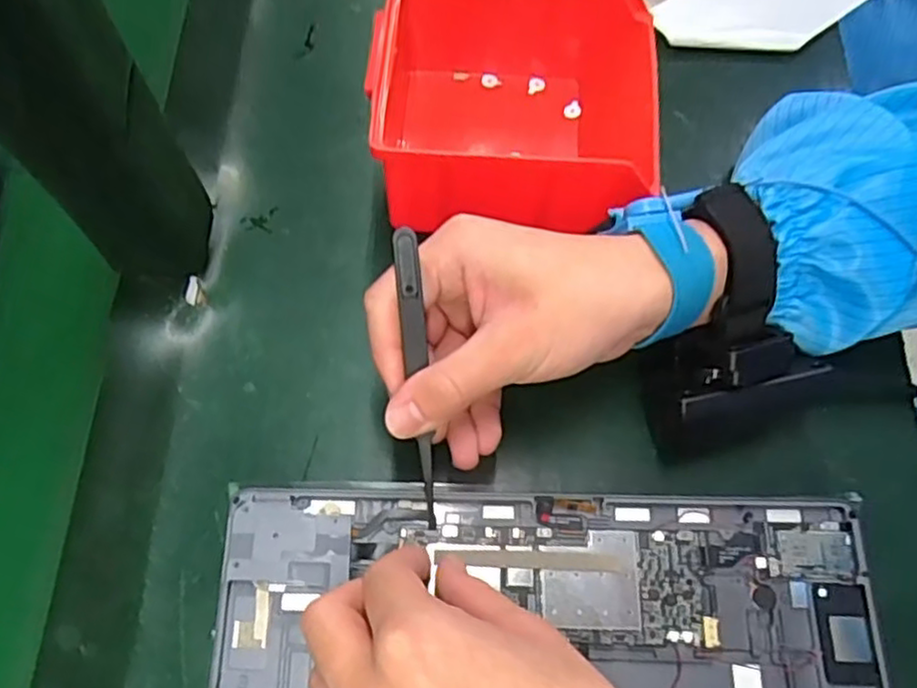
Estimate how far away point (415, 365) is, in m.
0.27
